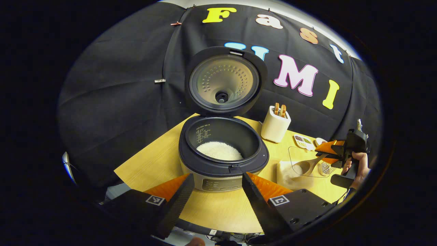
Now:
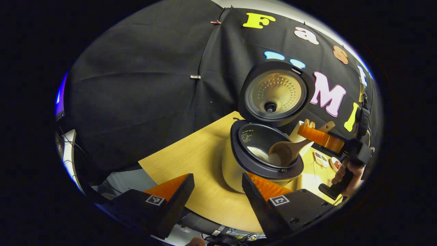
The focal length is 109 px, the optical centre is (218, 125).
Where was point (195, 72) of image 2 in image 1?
[159, 77]
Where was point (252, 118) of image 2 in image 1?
[206, 112]
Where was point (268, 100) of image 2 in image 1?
[218, 90]
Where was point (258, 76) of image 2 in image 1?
[197, 67]
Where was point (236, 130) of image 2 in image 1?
[186, 127]
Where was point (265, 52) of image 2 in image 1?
[225, 44]
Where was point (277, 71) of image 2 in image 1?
[216, 58]
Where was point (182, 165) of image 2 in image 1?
[149, 169]
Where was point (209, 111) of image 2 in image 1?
[180, 112]
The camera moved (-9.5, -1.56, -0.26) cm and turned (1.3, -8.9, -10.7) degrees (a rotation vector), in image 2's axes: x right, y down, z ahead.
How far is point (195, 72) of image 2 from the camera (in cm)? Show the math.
Match in image 1: (159, 77)
Lens distortion: too large to triangulate
Depth by eye ≈ 83.6 cm
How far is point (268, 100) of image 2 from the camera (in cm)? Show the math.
Match in image 1: (218, 90)
Lens distortion: too large to triangulate
Depth by eye ≈ 32.5 cm
